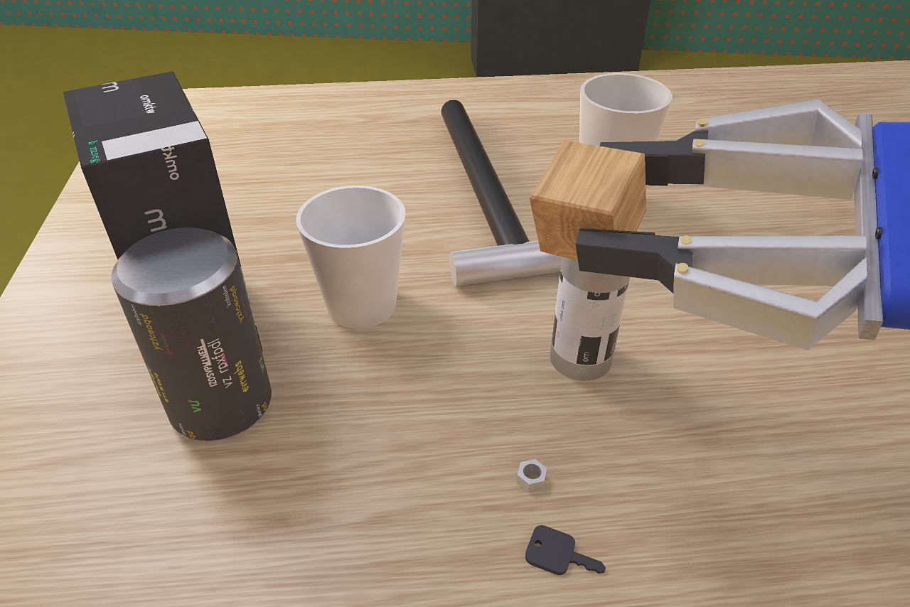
1. Give the 3D distance separating the hammer seen at 496,213 and the surface at 468,55.
A. 2484 millimetres
B. 4273 millimetres
A. 2484 millimetres
2. the camera and the surface at 168,421 less than 300 millimetres apart?
A. Yes
B. No
B. No
3. How far back from the lens is the nut seen at 532,468?
A. 428 millimetres
B. 300 millimetres
C. 611 millimetres
D. 872 millimetres
A. 428 millimetres
4. I want to know how far the nut seen at 532,468 is from the key seen at 557,552.
A. 55 millimetres
B. 116 millimetres
A. 55 millimetres
5. camera to the hammer seen at 496,213 distance pls
A. 63 millimetres
B. 594 millimetres
C. 282 millimetres
D. 134 millimetres
B. 594 millimetres
6. How long would a straight line from the can seen at 195,330 to the surface at 185,591 be?
A. 137 millimetres
B. 216 millimetres
A. 137 millimetres
7. How far do you reckon the surface at 446,259 is from the surface at 168,421?
A. 2386 millimetres
B. 245 millimetres
C. 1117 millimetres
D. 523 millimetres
B. 245 millimetres
8. Please give distance of the surface at 728,111 from the surface at 532,281.
A. 611 millimetres
B. 233 millimetres
C. 377 millimetres
C. 377 millimetres
